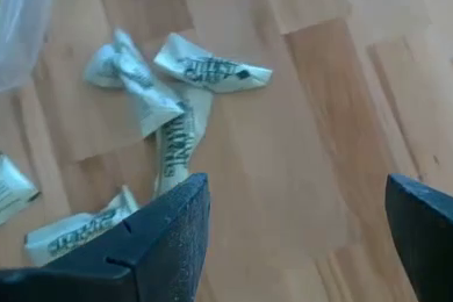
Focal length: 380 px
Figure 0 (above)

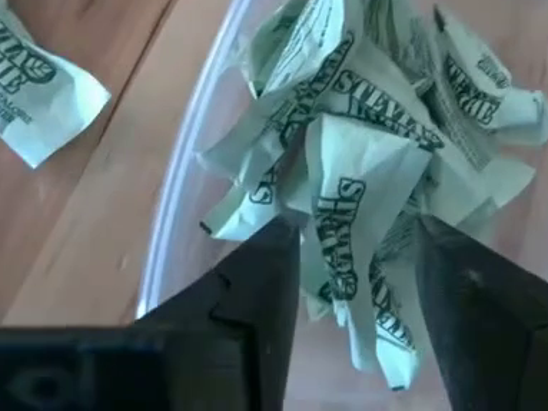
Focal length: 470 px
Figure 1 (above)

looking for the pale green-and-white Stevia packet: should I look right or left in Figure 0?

left

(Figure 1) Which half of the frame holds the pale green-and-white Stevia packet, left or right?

left

